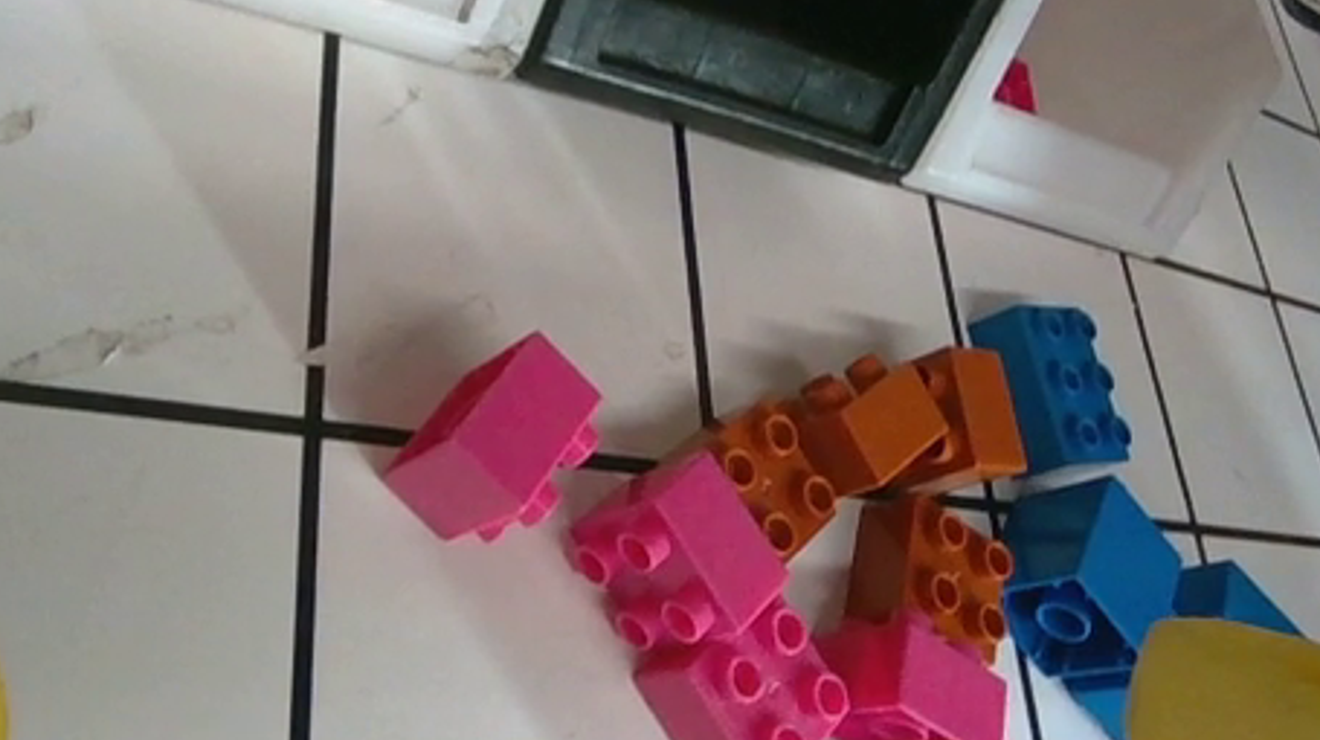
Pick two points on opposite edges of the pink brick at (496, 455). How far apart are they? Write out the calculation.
True span ≈ 4.2 cm
Edges: (428, 524), (578, 374)
Span in pixels = √((578 − 428)² + (524 − 374)²) = 212 px
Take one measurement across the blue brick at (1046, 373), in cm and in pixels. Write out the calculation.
True span ≈ 4.7 cm
Edges: (1024, 306), (1077, 466)
Span in pixels = √((1077 − 1024)² + (466 − 306)²) = 169 px
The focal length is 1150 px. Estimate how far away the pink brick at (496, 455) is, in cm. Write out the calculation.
Distance from the camera = focal length × true span ÷ span in pixels = 1150 × 4.2 ÷ 212 = 22.8 cm
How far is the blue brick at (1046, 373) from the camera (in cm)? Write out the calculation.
Distance from the camera = focal length × true span ÷ span in pixels = 1150 × 4.7 ÷ 169 = 32.0 cm
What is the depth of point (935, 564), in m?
0.274
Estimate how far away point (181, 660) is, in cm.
19.7
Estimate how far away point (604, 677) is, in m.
0.238
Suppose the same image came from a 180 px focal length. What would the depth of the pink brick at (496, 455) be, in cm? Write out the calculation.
Distance from the camera = focal length × true span ÷ span in pixels = 180 × 4.2 ÷ 212 = 3.6 cm
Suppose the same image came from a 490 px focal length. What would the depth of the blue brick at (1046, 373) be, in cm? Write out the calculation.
Distance from the camera = focal length × true span ÷ span in pixels = 490 × 4.7 ÷ 169 = 13.6 cm
